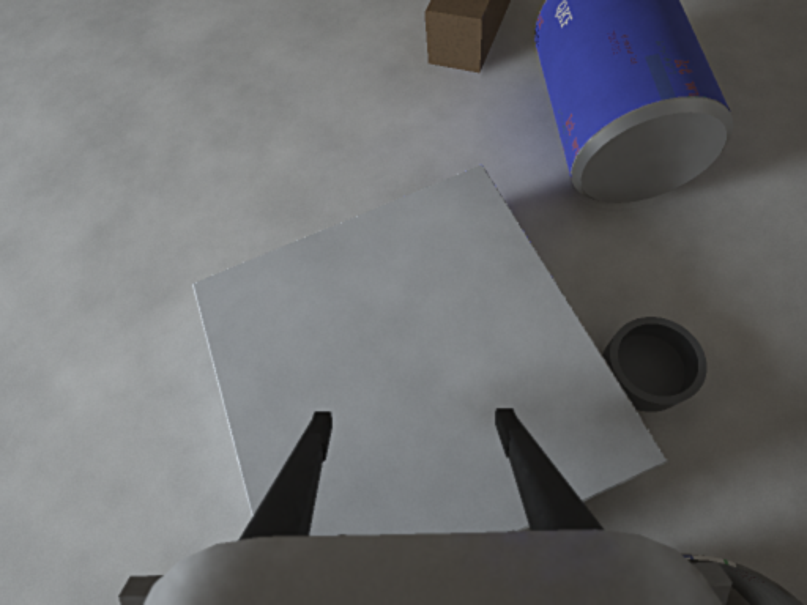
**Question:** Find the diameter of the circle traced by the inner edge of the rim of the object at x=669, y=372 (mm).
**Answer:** 34

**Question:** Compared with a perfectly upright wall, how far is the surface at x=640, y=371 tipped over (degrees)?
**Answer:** 90

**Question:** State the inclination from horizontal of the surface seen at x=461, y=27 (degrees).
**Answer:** 90

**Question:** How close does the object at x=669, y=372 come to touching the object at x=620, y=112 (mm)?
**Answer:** 73

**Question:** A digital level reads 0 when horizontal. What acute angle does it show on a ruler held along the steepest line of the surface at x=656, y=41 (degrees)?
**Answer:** 2

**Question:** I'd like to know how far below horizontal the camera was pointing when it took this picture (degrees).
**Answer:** 65

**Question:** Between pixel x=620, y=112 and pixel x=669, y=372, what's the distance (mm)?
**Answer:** 122

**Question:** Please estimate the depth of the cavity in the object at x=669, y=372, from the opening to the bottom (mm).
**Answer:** 14

